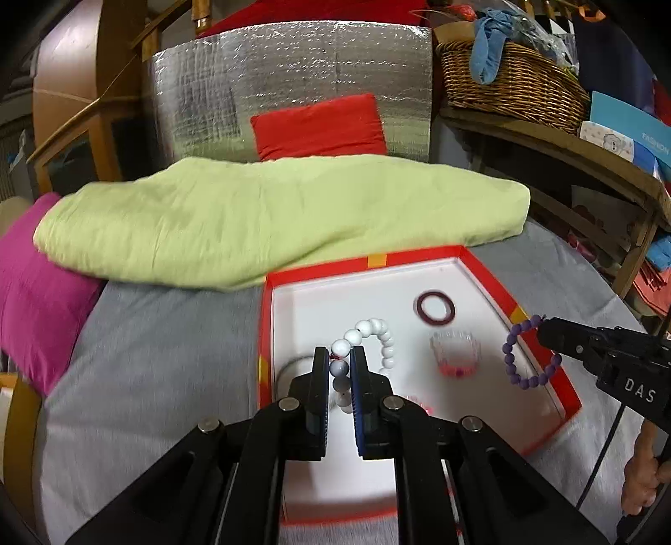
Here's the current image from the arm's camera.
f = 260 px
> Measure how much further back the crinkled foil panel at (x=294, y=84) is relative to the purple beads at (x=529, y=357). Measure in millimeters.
430 millimeters.
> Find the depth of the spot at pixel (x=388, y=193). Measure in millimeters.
391 millimeters.
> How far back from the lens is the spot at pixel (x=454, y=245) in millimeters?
324 millimeters.
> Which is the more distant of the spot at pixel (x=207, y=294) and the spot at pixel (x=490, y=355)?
The spot at pixel (x=207, y=294).
